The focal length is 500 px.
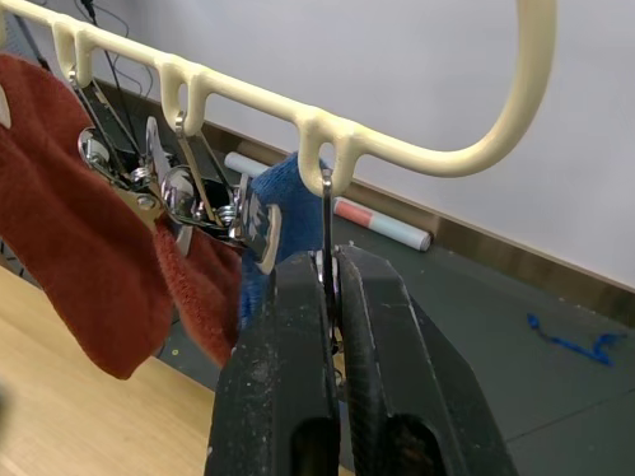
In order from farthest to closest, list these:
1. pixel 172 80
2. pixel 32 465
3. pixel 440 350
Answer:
pixel 32 465 > pixel 172 80 > pixel 440 350

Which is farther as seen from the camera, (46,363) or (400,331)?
(46,363)

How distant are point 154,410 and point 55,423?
67 millimetres

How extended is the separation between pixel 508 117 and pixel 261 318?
0.056m

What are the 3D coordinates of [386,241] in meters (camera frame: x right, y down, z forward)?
(0.172, 0.007, 1.275)

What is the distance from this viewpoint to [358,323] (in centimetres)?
7.5

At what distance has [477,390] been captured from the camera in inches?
2.63

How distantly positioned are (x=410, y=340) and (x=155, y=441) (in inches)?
12.05

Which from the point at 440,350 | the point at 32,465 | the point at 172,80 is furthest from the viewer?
the point at 32,465

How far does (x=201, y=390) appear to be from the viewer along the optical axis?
0.345 metres

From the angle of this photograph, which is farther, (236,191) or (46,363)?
(46,363)

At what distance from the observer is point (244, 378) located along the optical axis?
0.217ft

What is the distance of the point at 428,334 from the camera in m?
0.072

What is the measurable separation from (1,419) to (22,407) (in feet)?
0.045

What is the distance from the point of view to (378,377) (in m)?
0.065

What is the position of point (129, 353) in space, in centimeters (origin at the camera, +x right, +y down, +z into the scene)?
(-10.8, 6.6, 28.1)

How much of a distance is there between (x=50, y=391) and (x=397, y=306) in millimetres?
348

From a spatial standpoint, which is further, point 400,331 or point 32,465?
point 32,465

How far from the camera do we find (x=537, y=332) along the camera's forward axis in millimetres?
1104

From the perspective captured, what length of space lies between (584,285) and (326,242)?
3.784 ft

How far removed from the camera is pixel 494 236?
1159 mm

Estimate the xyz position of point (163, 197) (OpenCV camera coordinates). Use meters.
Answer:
(-0.045, -0.012, 0.141)

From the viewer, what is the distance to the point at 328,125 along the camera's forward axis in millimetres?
106
